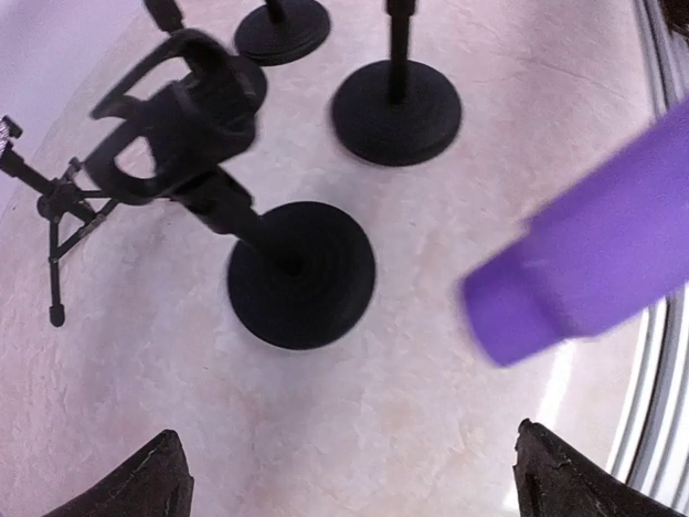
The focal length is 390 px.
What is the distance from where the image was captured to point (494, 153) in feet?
1.00

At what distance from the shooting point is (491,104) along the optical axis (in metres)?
0.32

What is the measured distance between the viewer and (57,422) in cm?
28.0

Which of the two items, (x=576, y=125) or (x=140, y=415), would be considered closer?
(x=140, y=415)

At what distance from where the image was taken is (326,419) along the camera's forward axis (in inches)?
10.07

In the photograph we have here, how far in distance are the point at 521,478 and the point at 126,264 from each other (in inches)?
13.58

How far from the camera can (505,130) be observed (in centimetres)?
30.9

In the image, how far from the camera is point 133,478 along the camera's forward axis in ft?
0.22

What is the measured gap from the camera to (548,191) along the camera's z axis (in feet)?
0.94

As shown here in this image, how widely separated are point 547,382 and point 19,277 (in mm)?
531

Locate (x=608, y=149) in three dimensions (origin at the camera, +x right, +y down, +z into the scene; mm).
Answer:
(241, -100, 290)

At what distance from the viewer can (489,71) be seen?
334mm

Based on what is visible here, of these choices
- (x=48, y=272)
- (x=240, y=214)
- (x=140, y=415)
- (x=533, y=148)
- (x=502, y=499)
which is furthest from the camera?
(x=48, y=272)

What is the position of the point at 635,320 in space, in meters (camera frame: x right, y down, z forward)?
(0.226, 0.048, 0.242)

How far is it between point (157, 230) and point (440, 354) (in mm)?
261

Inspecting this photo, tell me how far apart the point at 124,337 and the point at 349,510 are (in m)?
0.23

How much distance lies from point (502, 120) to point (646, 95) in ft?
0.62

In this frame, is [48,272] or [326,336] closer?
[326,336]

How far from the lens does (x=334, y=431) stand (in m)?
0.25

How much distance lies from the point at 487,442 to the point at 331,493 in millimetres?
113

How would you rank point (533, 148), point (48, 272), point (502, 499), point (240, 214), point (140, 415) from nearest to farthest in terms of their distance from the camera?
point (240, 214) → point (502, 499) → point (140, 415) → point (533, 148) → point (48, 272)

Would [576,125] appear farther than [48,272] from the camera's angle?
No

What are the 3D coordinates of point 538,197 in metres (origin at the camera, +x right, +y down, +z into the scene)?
(0.156, -0.049, 0.286)
